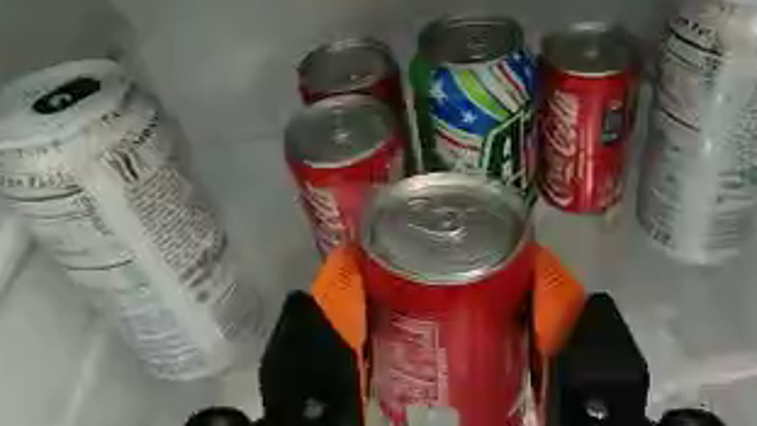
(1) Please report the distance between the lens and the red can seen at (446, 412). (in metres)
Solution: 0.193 m.
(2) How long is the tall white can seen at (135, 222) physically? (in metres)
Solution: 0.155 m.
